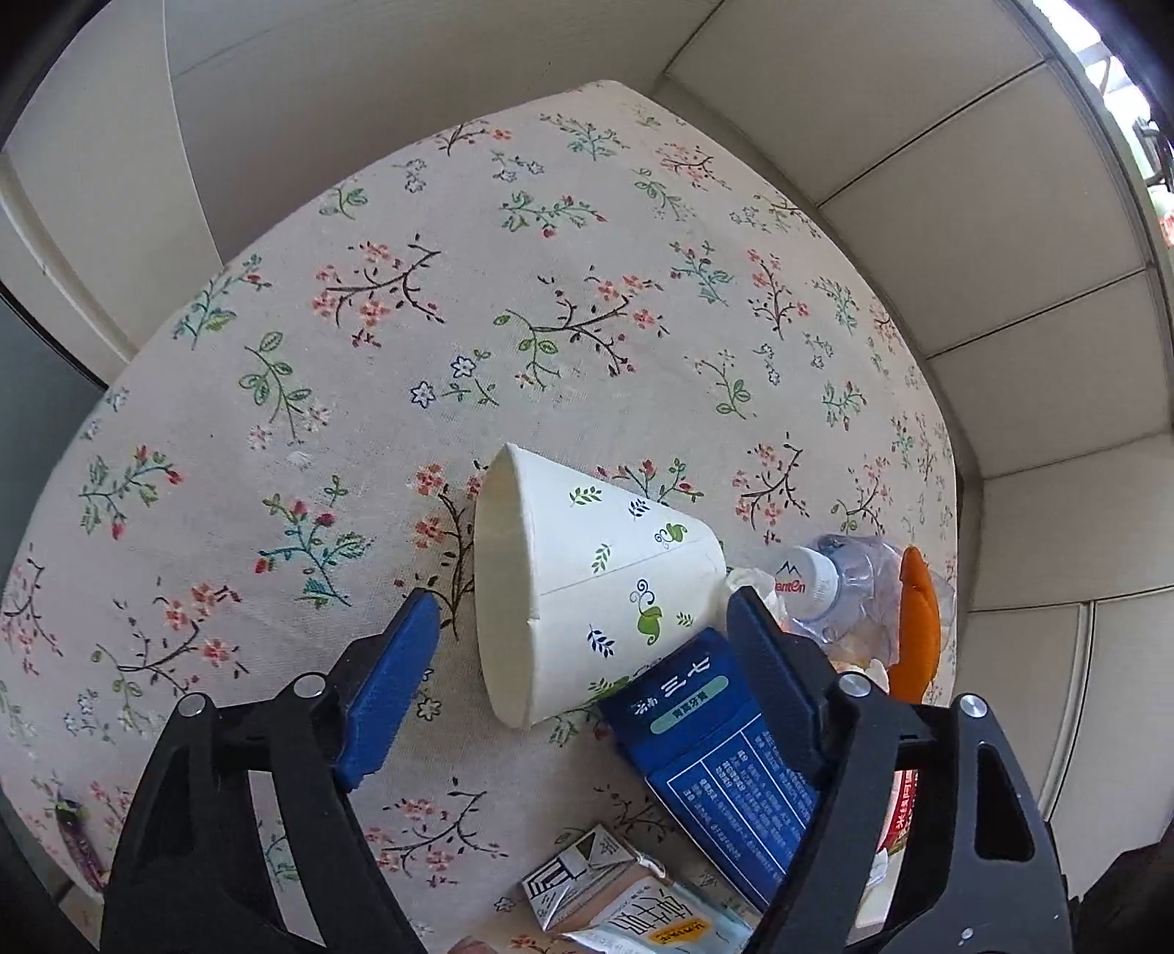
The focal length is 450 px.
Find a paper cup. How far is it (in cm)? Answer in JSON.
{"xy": [593, 577], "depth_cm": 12.5}
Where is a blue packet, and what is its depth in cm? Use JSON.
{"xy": [690, 726], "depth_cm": 13.5}
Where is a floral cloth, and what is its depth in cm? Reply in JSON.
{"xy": [569, 276], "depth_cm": 18.5}
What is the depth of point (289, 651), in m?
0.12
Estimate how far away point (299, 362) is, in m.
0.13
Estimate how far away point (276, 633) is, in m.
0.12
